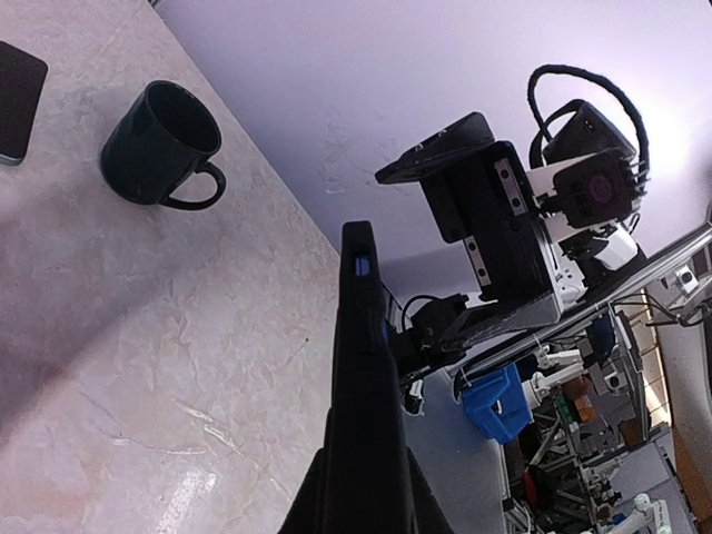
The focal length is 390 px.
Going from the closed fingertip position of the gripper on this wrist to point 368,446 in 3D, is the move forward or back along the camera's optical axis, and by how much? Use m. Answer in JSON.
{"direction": "back", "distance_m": 0.035}

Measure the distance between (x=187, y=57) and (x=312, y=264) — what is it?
409 mm

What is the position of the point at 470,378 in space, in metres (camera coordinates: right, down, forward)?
(0.250, 0.246, 0.826)

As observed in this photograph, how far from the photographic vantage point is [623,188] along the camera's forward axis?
16.2 cm

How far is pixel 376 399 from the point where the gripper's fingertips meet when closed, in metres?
0.038

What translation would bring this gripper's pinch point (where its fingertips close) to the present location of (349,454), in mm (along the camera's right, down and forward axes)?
(-2, -21, -36)

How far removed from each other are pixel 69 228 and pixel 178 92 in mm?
161

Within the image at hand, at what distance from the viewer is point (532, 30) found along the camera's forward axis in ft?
1.746

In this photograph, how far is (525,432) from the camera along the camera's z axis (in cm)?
361.1

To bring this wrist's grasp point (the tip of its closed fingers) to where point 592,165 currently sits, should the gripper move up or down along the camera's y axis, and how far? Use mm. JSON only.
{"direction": "up", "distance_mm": 104}

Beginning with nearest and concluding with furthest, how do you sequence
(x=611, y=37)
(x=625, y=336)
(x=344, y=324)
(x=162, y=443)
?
(x=344, y=324) < (x=162, y=443) < (x=611, y=37) < (x=625, y=336)

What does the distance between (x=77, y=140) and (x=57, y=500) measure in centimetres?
29.3

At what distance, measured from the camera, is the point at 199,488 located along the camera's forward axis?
232 millimetres

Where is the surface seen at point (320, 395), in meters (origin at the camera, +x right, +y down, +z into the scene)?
(-0.040, 0.141, 0.419)

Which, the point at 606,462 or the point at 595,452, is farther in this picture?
the point at 595,452

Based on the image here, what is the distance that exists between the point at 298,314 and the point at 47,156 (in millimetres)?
327

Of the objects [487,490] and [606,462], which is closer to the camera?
[487,490]

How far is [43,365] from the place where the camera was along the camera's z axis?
0.595ft

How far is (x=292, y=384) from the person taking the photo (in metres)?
0.387

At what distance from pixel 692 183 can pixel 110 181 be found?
3.140 feet

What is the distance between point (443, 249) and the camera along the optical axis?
73.4 cm

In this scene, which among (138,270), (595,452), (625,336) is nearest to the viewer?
(138,270)

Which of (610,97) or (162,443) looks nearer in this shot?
(162,443)

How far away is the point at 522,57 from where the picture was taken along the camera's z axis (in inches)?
21.94

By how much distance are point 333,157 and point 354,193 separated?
2.98 inches

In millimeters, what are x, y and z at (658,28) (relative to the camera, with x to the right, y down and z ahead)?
(551, -439, 474)

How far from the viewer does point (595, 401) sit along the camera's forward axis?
338.7cm
